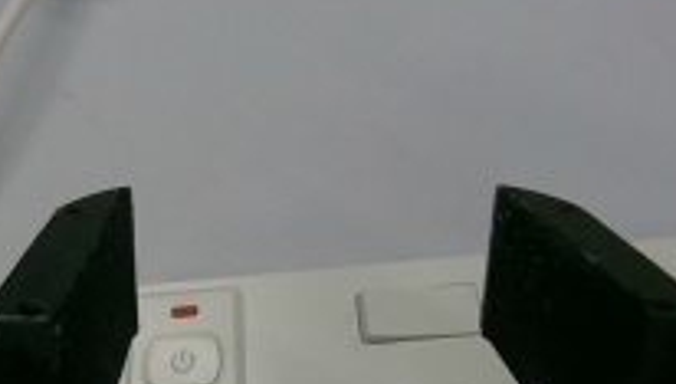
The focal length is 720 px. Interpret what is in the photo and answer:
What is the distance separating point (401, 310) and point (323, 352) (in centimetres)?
2.2

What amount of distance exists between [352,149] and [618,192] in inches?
3.25

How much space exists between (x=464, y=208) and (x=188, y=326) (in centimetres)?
9.5

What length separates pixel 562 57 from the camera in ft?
0.87

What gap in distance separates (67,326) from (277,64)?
20.6 cm

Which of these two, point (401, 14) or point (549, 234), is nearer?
point (549, 234)

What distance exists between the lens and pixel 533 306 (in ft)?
0.31

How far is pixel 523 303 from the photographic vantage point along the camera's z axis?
0.10m

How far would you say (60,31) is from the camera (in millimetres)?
283

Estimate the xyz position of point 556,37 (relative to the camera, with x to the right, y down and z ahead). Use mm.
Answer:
(78, -56, 271)

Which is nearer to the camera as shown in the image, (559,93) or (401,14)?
(559,93)

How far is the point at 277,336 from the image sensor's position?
17.6 cm

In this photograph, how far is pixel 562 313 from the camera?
0.09 metres

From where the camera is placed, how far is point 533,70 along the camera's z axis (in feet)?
0.86

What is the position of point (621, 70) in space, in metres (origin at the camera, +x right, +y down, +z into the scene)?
(0.097, -0.042, 0.260)

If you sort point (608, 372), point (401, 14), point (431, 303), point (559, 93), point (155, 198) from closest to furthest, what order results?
point (608, 372) < point (431, 303) < point (155, 198) < point (559, 93) < point (401, 14)

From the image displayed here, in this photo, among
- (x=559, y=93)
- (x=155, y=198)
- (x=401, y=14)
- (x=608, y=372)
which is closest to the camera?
(x=608, y=372)

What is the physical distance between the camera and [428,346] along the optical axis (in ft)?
0.57

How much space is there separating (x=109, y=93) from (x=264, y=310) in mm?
125

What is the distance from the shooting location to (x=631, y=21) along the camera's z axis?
275 millimetres

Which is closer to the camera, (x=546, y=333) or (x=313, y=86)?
(x=546, y=333)

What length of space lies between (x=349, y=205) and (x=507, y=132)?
6.0cm

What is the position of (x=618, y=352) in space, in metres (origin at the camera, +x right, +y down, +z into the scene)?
(0.029, 0.017, 0.079)
